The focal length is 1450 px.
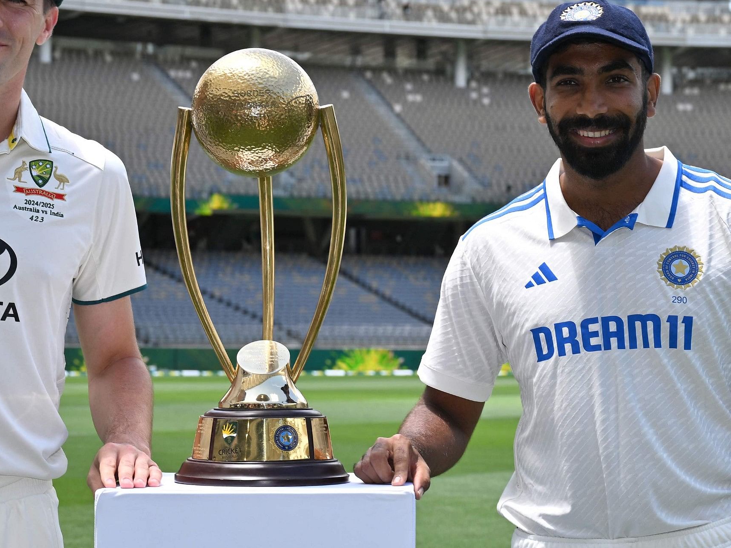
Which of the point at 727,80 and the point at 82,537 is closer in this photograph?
the point at 82,537

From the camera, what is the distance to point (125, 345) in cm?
303

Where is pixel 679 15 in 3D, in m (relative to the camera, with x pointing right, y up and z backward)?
(9.82, 8.08, -45.55)

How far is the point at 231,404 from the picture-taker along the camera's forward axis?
2.72 m

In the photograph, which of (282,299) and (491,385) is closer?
(491,385)

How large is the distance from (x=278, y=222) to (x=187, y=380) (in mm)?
13172

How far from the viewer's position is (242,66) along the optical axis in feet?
8.81

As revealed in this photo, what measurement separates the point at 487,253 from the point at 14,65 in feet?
3.36

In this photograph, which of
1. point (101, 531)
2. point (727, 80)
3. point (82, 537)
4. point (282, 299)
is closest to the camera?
point (101, 531)

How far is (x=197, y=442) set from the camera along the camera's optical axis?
8.91ft

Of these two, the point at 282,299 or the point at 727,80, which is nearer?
the point at 282,299

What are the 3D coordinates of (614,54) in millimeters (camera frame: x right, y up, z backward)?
(477, 421, -2785)

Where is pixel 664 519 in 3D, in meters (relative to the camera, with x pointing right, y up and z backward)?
(0.58, -0.47, -2.80)

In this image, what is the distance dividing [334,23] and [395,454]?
41498 millimetres

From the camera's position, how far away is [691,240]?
2869 mm

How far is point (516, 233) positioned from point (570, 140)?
26cm

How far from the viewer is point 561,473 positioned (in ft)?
9.43

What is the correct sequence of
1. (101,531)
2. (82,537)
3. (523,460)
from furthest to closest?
(82,537), (523,460), (101,531)

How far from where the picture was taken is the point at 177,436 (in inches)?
638

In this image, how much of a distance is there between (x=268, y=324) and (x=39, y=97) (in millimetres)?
39274

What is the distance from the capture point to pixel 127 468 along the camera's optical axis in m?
2.58

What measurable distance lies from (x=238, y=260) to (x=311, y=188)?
9.88 feet

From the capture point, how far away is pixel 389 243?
44.6 m
